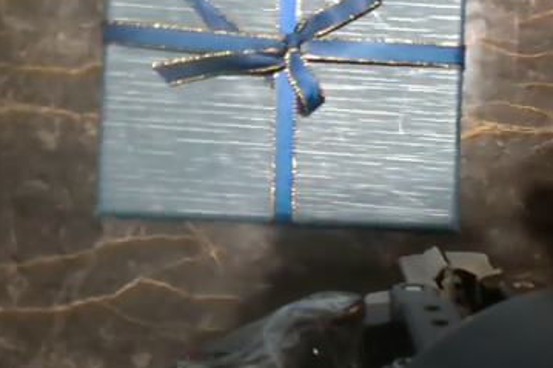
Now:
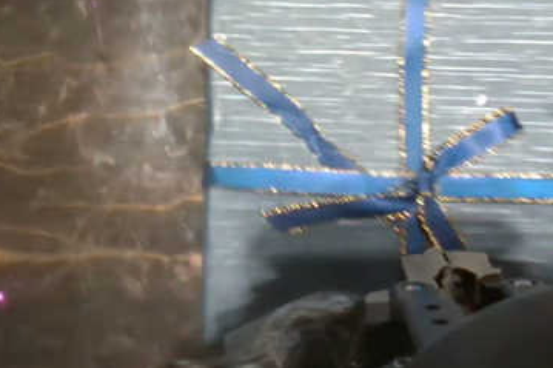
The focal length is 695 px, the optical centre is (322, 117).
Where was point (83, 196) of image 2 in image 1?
[5, 58]
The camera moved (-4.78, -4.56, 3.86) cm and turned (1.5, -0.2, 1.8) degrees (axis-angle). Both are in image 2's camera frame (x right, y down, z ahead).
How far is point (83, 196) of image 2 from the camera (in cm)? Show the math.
Same point in image 1: (5, 58)
Lens distortion: small
Corrected for the turn = (5, 58) rotated by (-1.5, 0.2, -1.8) degrees = (7, 86)
Parallax in y = 86 − 196 = -110 px
Pixels from centre = 86 − 117 = -31 px
Depth = (focal length × move down − pixels from centre × move ahead) / parallax = (695 × (-4.56) − (-31) × 3.86) / (-110) = (-3169.2 − (-119.66)) / (-110) = -3049.54 / (-110) = 27.7 cm
